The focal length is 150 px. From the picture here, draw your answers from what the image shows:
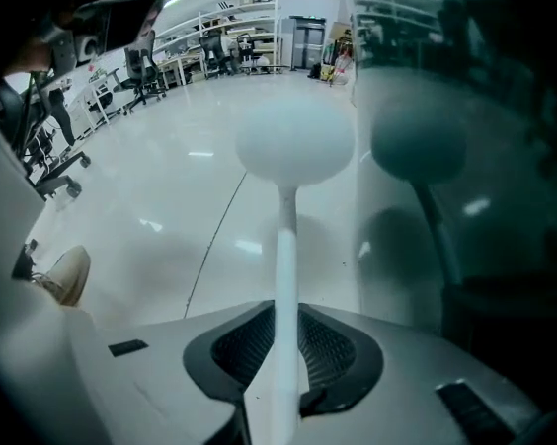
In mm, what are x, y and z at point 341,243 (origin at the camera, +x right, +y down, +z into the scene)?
(103, 34, 230)

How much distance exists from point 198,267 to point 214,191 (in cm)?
15.0

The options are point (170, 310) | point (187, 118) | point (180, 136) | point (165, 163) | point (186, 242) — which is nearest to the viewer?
point (170, 310)

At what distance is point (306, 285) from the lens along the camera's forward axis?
0.634 ft

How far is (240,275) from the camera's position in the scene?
0.645 feet

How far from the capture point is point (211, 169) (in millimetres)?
324

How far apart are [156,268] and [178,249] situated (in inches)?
1.90

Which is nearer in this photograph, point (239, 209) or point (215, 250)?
point (215, 250)

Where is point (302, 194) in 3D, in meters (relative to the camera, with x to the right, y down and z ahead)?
(0.047, -0.055, 0.287)

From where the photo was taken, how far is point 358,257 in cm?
21.6

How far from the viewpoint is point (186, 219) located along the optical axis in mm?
246

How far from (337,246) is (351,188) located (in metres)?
0.15

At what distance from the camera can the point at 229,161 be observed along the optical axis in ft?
1.12

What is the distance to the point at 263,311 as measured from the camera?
0.304 ft

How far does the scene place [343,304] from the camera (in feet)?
0.58

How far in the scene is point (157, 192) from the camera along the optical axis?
0.937 ft

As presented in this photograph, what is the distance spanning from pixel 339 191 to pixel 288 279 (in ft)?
0.80

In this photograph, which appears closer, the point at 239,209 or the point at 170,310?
the point at 170,310

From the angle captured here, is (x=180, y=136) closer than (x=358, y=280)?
No

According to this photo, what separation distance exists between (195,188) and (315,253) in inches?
10.48

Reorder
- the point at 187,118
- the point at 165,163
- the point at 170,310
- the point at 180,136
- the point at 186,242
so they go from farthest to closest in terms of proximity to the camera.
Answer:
the point at 187,118 > the point at 180,136 > the point at 165,163 > the point at 186,242 > the point at 170,310

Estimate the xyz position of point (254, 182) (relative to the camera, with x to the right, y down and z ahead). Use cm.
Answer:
(-4.9, -8.2, 29.6)

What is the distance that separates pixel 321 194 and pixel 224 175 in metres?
0.21
